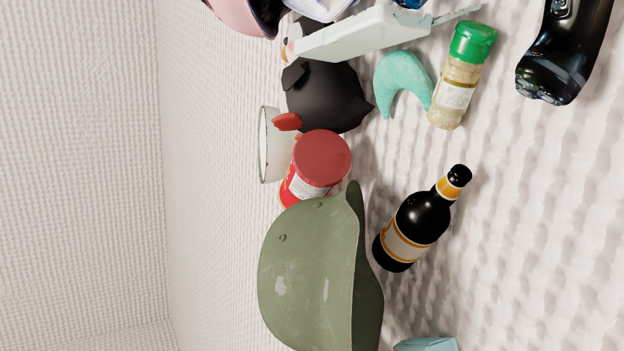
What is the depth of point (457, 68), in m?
0.45
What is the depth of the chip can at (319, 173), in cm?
73.0
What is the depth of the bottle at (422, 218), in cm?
53.7
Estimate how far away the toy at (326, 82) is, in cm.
67.0
